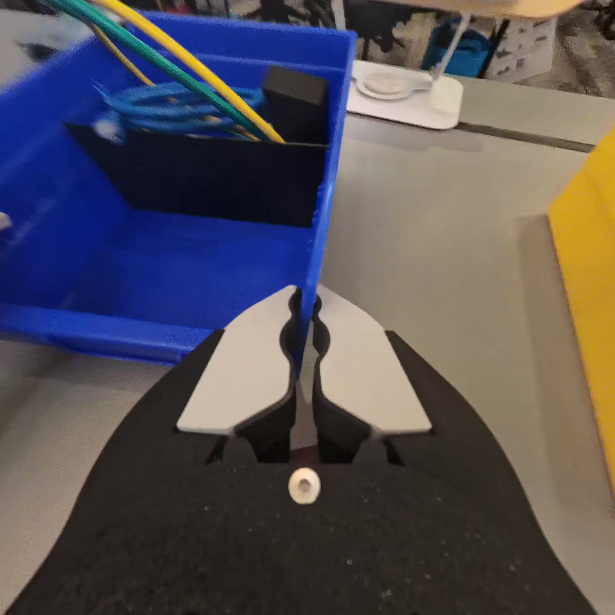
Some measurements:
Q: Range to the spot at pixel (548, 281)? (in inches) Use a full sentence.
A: Along the camera's viewing axis, the spot at pixel (548, 281) is 8.9 in out.
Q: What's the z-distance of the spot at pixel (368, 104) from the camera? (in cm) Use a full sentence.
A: The spot at pixel (368, 104) appears at a camera distance of 37.0 cm.
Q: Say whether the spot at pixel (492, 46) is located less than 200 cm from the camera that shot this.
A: Yes
